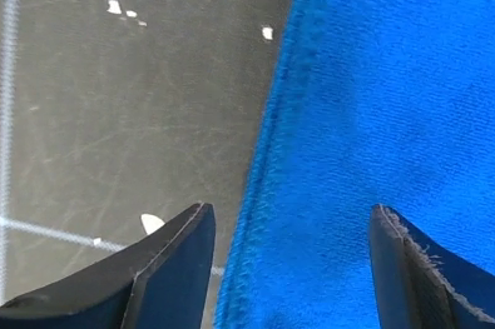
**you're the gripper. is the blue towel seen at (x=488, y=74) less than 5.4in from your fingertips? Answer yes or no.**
yes

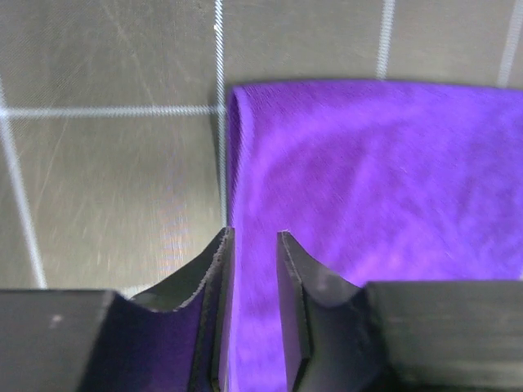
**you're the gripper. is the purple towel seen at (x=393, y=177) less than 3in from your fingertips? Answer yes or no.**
no

